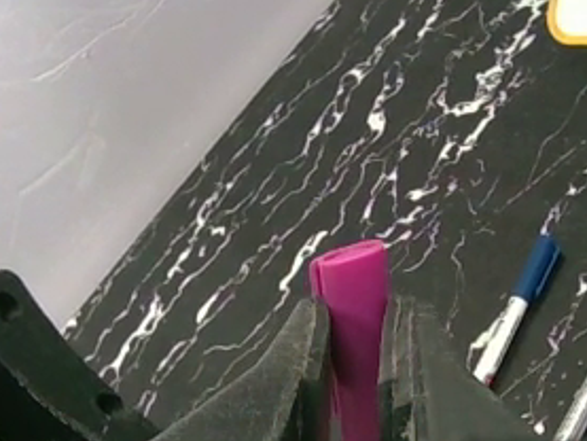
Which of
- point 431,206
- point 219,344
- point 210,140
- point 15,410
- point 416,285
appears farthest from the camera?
point 210,140

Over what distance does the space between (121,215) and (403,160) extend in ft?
0.929

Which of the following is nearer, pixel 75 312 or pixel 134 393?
pixel 134 393

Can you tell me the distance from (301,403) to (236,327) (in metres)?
0.492

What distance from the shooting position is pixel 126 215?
754mm

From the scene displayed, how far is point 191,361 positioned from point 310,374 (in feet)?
1.625

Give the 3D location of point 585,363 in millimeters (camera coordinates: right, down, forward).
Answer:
(144, 71, 397)

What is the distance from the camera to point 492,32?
2.041ft

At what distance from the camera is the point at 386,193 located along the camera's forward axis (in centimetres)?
57.5

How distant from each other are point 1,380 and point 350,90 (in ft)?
1.754

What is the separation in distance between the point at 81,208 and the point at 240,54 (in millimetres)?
203

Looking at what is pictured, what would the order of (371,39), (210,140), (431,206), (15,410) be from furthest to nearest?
(210,140)
(371,39)
(431,206)
(15,410)

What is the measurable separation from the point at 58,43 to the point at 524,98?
38.0cm

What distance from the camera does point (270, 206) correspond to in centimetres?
65.1

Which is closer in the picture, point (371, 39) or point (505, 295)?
point (505, 295)

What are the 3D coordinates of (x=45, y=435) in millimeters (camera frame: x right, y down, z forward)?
(-52, 46, 185)

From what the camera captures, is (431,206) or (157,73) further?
(157,73)

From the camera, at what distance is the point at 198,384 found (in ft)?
1.861

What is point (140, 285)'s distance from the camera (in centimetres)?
69.1

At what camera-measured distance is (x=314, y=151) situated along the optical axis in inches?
26.02

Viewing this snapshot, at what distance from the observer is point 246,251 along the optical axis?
0.632 m

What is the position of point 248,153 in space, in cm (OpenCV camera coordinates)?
(-3.6, -5.6, 71.9)

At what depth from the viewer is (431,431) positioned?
0.084 metres
